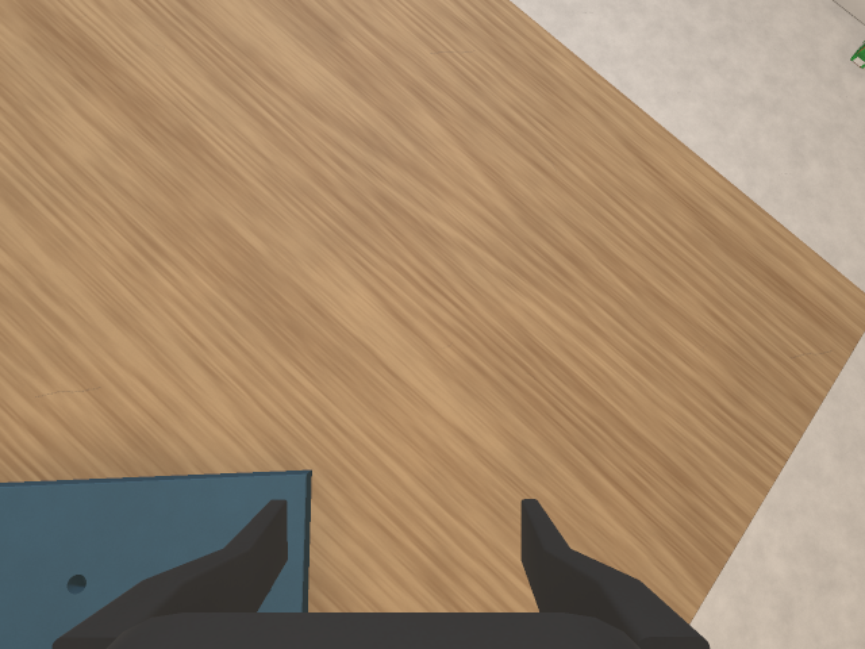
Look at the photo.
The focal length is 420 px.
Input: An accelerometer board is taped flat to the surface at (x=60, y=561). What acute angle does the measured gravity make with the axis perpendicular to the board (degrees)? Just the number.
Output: 0
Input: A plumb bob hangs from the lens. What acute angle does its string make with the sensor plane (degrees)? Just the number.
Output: 77
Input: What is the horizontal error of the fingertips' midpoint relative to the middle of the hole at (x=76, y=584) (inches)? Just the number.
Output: 6
